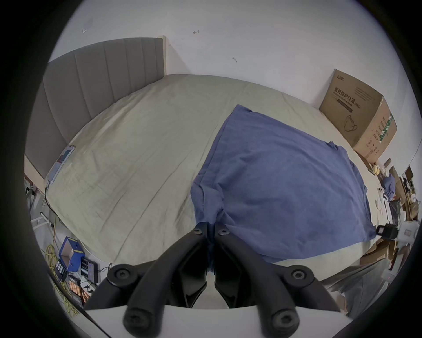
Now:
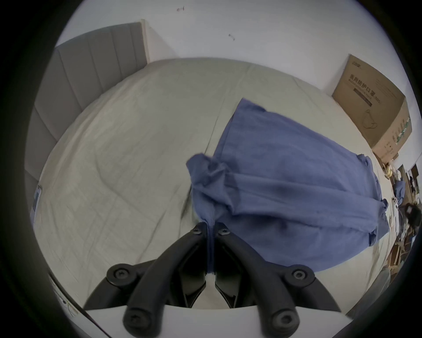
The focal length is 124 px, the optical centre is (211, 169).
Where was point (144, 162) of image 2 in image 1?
[182, 129]
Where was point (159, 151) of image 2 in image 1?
[192, 125]
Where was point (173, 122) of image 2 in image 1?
[198, 113]
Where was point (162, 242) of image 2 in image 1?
[196, 163]
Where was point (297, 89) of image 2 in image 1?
[283, 102]
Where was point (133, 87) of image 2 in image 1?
[159, 91]
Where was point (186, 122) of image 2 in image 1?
[206, 114]
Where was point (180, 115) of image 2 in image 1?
[202, 111]
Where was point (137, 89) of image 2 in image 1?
[164, 93]
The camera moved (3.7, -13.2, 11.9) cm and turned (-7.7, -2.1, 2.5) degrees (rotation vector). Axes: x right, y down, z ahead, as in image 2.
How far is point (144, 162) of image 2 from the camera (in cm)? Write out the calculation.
In image 1: (182, 129)
Lens distortion: too large to triangulate
Depth by eye ≈ 18.0 cm
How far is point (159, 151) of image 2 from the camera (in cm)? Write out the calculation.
In image 1: (192, 125)
Lens distortion: small
Without the rotation = (192, 125) rotated by (7.7, 2.1, -2.5) degrees = (193, 106)
Shift in y = 106 − 151 = -45 px
Pixels from centre = 106 − 169 = -63 px
Depth = (focal length × move down − pixels from centre × move ahead) ÷ shift = (124 × (-13.2) − (-63) × 11.9) ÷ (-45) = (-1636.8 − (-749.7)) ÷ (-45) = -887.1 ÷ (-45) = 19.7 cm
